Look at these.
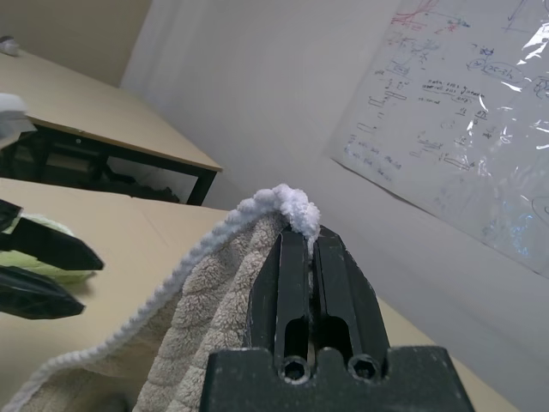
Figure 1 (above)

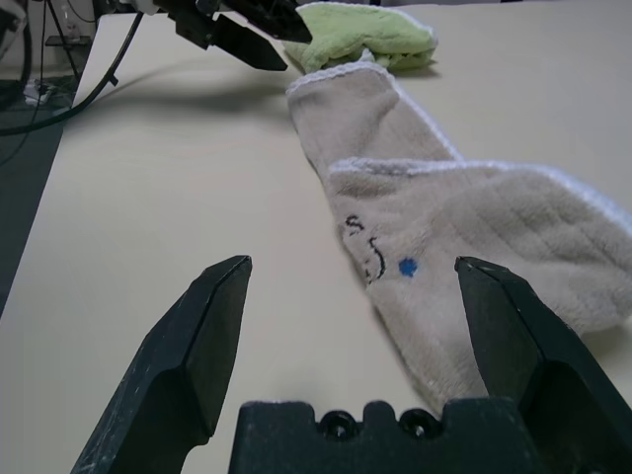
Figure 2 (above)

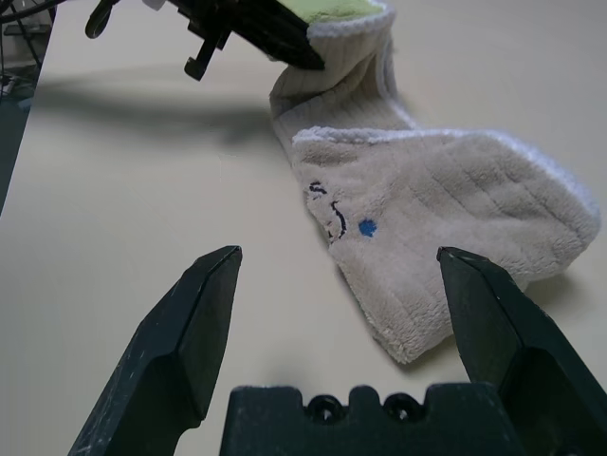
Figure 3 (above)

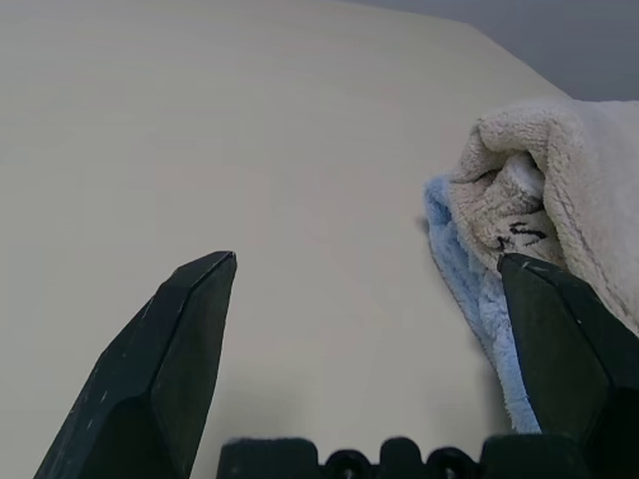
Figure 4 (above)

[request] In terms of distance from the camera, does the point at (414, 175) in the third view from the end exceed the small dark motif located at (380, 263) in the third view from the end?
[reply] yes
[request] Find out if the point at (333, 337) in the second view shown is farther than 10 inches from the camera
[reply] no
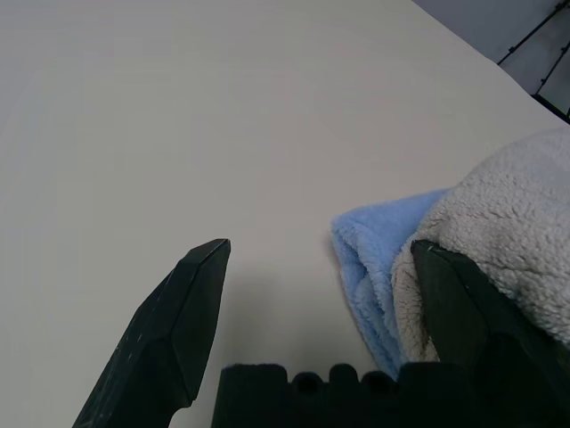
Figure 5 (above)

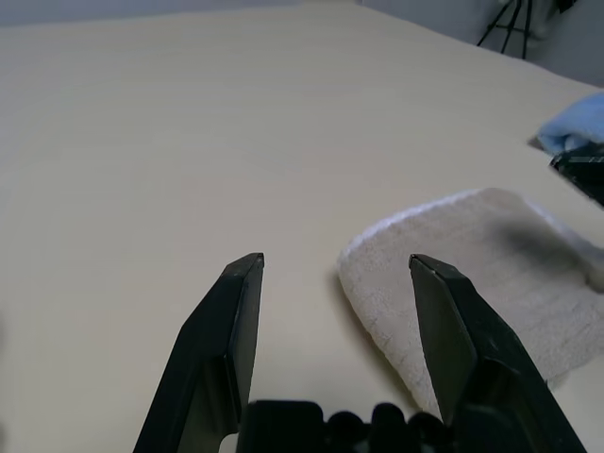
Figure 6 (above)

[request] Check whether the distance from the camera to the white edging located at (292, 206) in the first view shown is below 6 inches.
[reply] yes
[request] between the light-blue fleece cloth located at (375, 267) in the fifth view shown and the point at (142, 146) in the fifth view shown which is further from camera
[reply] the point at (142, 146) in the fifth view shown
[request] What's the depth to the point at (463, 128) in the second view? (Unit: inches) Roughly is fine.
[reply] 14 inches
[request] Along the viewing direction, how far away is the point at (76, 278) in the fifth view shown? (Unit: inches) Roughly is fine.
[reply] 8 inches
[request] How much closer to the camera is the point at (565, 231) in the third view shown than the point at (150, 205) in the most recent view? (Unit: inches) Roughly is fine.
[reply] 6 inches
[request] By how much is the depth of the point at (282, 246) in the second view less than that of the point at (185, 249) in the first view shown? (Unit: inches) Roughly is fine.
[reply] 19 inches
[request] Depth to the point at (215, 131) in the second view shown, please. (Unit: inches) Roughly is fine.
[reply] 13 inches
